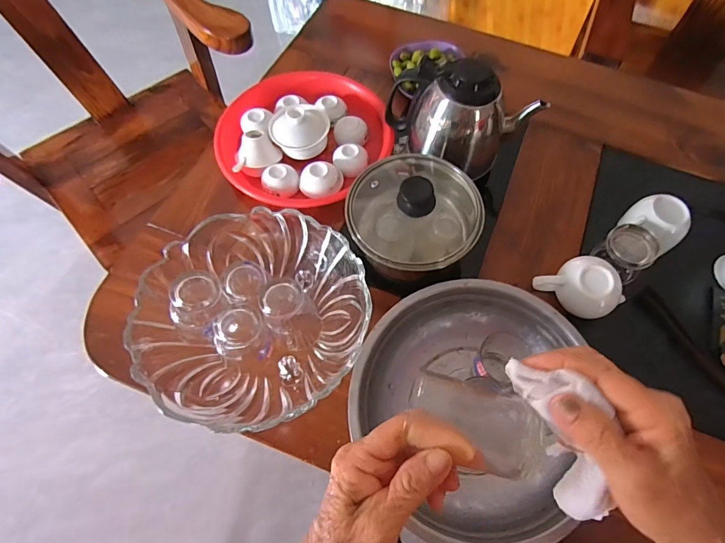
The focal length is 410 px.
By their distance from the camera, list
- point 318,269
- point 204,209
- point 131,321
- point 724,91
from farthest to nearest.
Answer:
1. point 724,91
2. point 204,209
3. point 318,269
4. point 131,321

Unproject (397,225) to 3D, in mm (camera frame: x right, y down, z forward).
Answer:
(45, -55, 481)

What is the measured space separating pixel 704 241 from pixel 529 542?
0.474 meters

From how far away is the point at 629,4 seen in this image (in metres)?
0.847

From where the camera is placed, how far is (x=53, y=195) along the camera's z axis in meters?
1.052

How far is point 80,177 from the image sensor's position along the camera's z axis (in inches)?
41.97

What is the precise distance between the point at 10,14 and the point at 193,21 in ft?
1.347

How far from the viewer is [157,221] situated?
2.012 feet

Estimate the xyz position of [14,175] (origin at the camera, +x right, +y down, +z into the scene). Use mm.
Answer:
(-751, -210, 985)

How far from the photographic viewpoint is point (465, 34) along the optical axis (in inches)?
27.89

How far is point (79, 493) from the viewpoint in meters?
1.122

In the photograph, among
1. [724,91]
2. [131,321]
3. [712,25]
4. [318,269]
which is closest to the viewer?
[131,321]

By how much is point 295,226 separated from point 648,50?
4.440ft

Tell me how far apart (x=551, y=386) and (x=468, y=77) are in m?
0.403

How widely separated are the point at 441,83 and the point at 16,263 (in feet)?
5.123

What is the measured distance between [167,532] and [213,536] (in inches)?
4.53

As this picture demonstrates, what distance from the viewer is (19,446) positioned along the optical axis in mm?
1184

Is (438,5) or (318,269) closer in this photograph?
(318,269)

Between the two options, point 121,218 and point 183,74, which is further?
point 183,74

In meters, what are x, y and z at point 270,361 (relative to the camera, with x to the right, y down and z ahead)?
(-0.100, 0.101, 0.471)

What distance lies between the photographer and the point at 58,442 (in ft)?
3.878

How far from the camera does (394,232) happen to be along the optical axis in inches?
18.88

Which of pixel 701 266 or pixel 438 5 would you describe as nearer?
pixel 701 266
